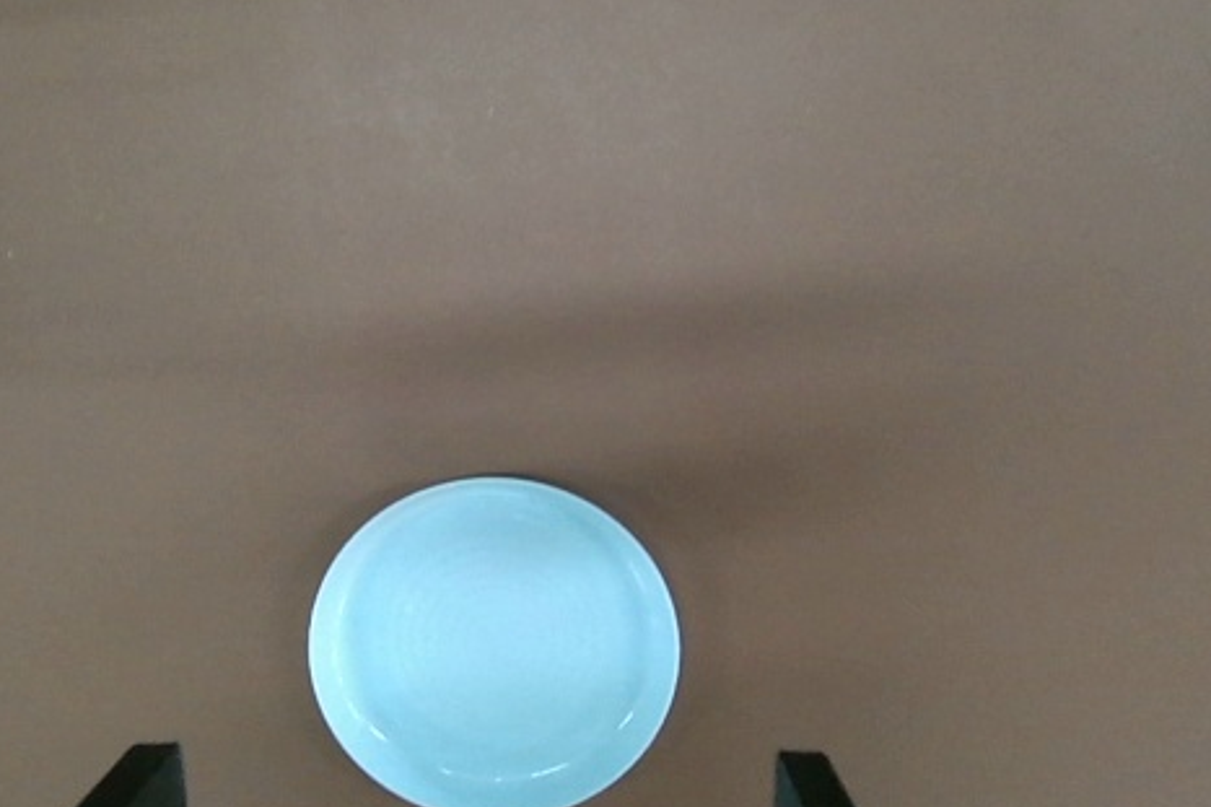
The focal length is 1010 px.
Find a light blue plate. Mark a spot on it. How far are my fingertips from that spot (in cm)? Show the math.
Where the fingertips would meet: pixel (490, 777), depth ~ 16.4 cm
Light blue plate: pixel (493, 652), depth ~ 51.4 cm
Ahead = object depth - fingertip depth = 51.4 - 16.4 = 35.0 cm
Right of the fingertips ~ -2.1 cm
Down from the fingertips ~ 6.4 cm
Distance = sqrt(ahead**2 + right**2 + down**2) = sqrt(35.0**2 + (-2.1)**2 + 6.4**2) = 35.6 cm
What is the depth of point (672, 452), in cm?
49.6
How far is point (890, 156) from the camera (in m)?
0.467
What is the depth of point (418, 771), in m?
0.522
